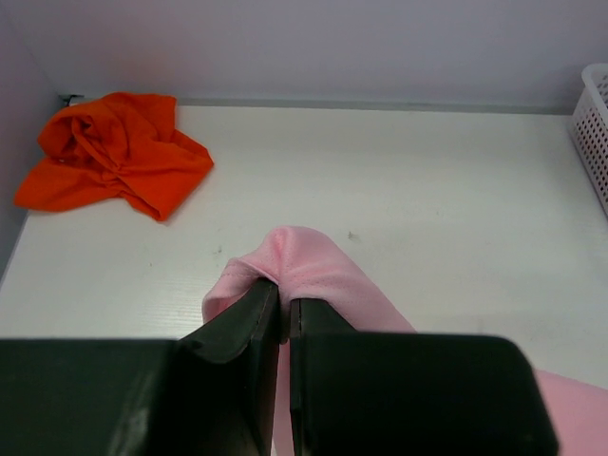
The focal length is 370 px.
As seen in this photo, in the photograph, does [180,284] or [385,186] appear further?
[385,186]

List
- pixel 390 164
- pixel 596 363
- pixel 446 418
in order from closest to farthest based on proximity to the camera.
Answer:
pixel 446 418, pixel 596 363, pixel 390 164

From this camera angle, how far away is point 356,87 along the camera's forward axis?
0.665 metres

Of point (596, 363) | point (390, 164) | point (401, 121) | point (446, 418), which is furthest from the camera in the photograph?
point (401, 121)

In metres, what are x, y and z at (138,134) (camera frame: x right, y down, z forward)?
(-0.246, -0.151, 0.561)

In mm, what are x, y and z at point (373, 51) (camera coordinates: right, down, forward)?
(121, -297, 601)

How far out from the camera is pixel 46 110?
2.085 ft

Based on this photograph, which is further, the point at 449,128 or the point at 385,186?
the point at 449,128

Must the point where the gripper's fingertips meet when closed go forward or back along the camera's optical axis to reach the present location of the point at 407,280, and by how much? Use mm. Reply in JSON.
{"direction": "forward", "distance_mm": 366}

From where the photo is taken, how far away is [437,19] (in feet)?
1.816

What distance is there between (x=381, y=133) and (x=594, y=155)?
1.104 feet

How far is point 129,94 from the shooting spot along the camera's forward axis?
2.077ft

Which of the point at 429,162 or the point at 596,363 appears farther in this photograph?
the point at 429,162

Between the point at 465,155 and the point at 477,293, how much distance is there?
24.6cm

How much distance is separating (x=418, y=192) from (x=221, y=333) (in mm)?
552

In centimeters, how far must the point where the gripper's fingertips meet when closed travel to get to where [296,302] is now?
4.2

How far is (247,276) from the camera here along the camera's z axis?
0.131 m

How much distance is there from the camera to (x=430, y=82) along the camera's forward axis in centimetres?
65.4

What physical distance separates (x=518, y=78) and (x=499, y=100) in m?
0.050

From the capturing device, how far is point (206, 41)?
0.581 m

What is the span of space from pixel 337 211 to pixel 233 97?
0.995ft

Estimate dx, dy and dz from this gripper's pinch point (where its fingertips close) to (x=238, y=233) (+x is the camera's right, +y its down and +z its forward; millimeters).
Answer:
(-83, -18, 392)

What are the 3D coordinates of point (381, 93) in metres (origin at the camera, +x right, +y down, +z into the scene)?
(0.149, -0.256, 0.677)

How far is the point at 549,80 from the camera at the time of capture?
2.141 feet

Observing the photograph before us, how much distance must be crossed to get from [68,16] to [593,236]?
85.5cm

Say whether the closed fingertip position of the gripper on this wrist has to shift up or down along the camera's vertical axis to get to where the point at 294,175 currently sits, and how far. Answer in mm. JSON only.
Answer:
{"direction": "up", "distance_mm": 110}

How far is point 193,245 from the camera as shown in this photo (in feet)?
1.736
